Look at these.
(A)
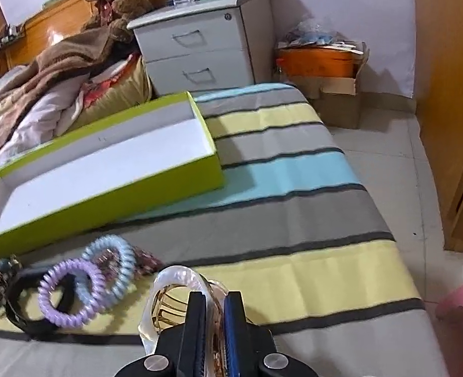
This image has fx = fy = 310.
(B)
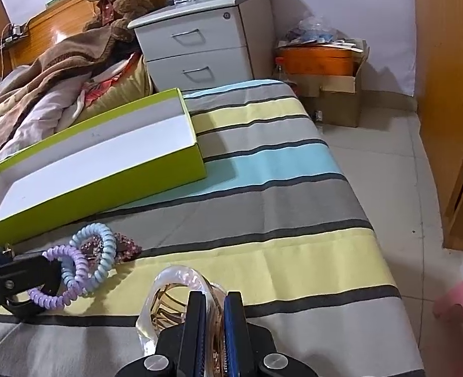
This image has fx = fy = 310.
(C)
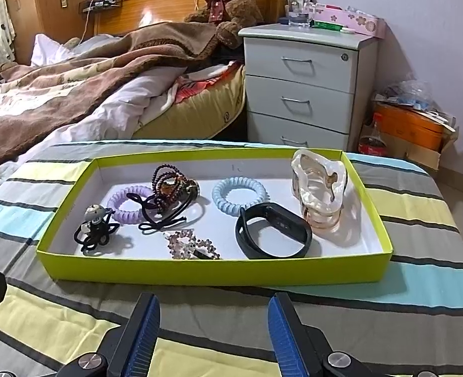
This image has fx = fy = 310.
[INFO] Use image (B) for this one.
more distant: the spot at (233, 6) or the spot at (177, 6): spot at (177, 6)
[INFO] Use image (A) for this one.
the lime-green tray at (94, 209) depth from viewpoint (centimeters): 23.0
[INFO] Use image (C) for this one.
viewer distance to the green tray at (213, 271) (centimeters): 20.7
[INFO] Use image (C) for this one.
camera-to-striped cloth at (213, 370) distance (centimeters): 16.7
